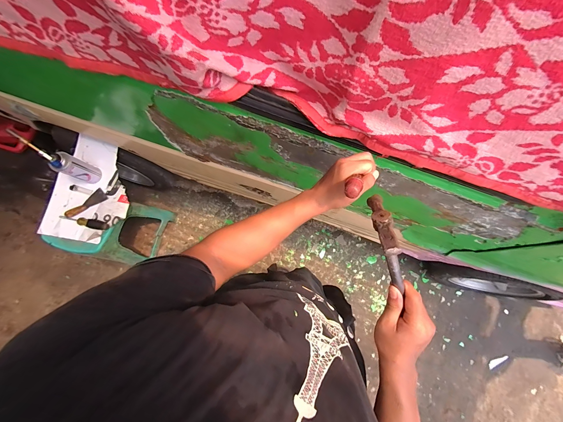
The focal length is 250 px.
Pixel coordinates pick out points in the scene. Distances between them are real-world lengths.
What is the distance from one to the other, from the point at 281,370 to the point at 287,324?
8.2 centimetres

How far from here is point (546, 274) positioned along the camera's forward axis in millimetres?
1194

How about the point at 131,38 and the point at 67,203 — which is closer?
the point at 131,38

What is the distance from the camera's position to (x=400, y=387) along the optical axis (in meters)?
0.352

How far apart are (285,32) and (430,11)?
0.206 m

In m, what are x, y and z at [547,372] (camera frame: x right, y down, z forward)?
(1.479, 0.900, 1.402)

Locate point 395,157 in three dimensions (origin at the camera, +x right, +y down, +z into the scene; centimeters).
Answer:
(23.0, -10.8, 50.8)

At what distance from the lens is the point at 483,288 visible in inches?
53.63

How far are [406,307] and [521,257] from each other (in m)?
1.401

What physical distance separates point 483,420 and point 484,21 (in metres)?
1.835

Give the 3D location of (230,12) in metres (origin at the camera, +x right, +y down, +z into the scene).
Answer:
(-0.073, -0.284, 0.360)

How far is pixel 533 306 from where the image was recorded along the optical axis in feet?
4.842

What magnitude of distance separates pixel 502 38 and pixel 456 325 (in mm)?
1569

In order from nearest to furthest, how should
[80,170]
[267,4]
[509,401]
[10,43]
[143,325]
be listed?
1. [143,325]
2. [267,4]
3. [10,43]
4. [80,170]
5. [509,401]

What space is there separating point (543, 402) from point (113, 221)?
234.0cm

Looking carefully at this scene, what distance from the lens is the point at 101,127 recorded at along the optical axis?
942 millimetres

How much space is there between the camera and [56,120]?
0.896 meters

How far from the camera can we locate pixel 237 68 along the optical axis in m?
0.447

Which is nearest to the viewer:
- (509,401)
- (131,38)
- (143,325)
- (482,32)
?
(143,325)

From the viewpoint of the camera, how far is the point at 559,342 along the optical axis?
4.580 ft

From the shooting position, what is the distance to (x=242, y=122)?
1.799 feet

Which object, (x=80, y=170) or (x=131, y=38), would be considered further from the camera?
(x=80, y=170)

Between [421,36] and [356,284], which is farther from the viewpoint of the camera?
[356,284]
